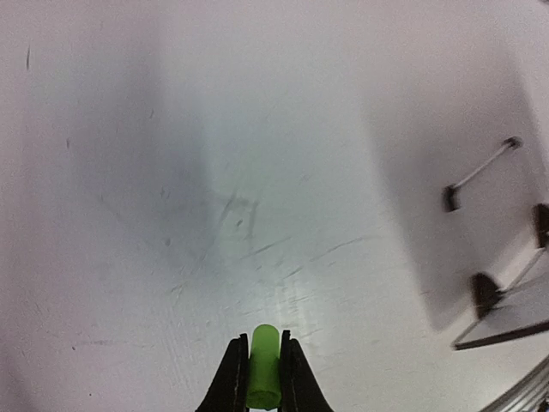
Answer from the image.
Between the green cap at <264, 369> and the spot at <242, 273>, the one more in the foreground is the green cap at <264, 369>.
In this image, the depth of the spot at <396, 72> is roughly 25.5 cm.
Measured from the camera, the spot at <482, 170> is 26.7 cm away.
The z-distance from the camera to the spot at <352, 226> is 24.0 cm.
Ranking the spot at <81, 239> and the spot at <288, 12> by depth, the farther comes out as the spot at <288, 12>.
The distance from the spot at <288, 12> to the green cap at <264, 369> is 28.6 cm.
